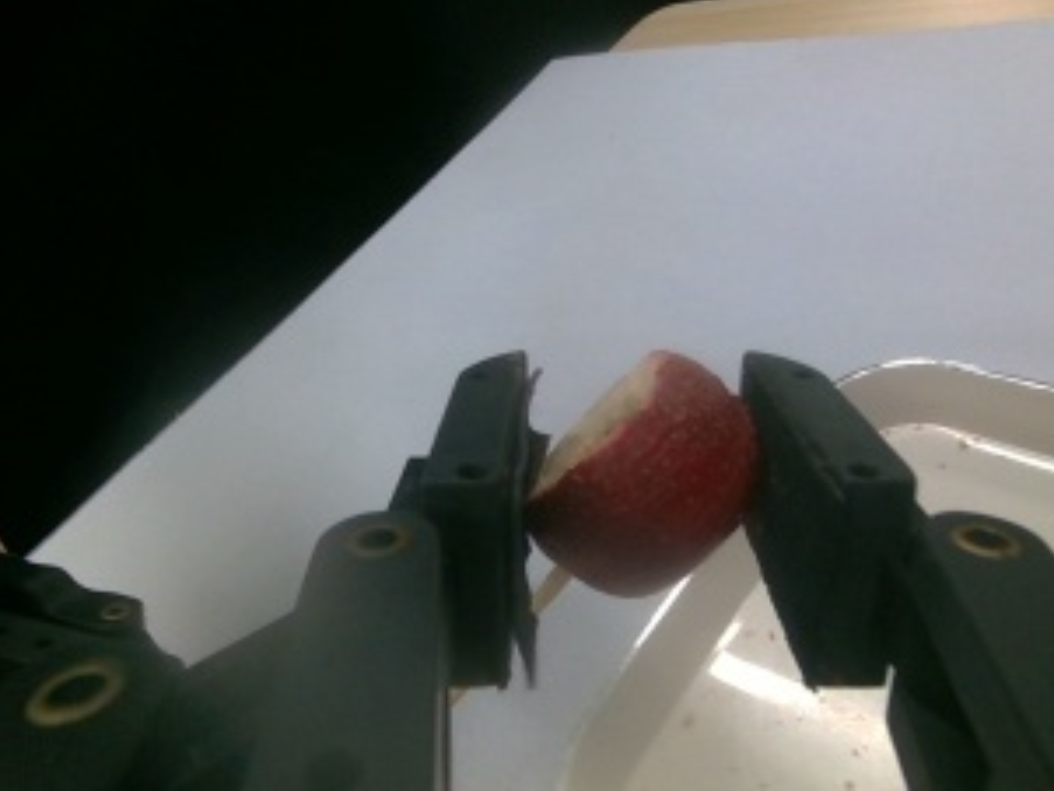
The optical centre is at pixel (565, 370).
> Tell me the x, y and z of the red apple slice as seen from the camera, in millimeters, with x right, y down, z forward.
(8, 14, 84)
